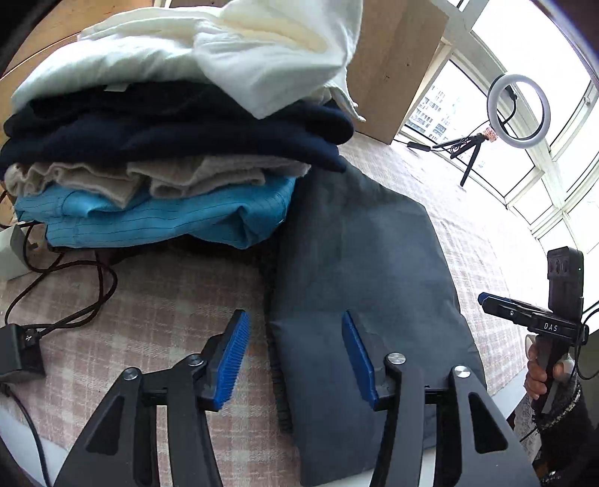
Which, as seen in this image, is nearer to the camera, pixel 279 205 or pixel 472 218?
pixel 279 205

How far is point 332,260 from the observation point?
0.637ft

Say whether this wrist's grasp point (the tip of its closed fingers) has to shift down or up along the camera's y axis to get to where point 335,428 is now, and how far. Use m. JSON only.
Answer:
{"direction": "down", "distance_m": 0.085}

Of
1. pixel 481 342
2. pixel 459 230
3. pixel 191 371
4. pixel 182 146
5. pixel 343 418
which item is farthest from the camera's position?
pixel 459 230

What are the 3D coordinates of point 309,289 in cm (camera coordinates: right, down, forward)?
(1.0, 2.8, 17.7)

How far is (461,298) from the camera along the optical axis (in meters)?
0.287

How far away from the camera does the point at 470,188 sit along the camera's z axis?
59.9cm

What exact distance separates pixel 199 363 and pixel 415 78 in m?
0.576

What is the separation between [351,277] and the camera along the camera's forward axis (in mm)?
193

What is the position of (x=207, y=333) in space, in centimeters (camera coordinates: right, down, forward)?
(-7.2, 6.4, 16.4)

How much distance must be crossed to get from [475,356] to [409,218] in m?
0.196

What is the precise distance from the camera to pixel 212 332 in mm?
166

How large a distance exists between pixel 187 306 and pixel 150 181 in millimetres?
106

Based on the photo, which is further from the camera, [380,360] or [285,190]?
[285,190]

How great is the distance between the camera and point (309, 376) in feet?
0.453

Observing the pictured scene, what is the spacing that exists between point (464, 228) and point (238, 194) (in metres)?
0.495

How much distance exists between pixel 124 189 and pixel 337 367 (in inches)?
6.93

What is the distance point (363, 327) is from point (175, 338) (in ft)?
0.469

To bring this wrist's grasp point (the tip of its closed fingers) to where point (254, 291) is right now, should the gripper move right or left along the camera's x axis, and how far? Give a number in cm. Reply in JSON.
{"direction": "left", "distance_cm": 3.7}

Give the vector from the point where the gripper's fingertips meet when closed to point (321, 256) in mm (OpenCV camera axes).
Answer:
(21, -32, 59)

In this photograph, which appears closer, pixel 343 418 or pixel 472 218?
pixel 343 418

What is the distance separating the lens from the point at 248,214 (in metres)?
0.125

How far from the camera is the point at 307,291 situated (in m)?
0.176

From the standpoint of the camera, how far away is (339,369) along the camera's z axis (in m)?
0.145

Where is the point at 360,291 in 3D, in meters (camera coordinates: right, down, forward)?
(0.054, 0.033, 0.189)

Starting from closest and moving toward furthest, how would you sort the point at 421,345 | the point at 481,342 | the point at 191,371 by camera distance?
the point at 191,371, the point at 421,345, the point at 481,342

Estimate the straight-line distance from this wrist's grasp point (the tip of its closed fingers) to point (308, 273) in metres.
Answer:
0.054
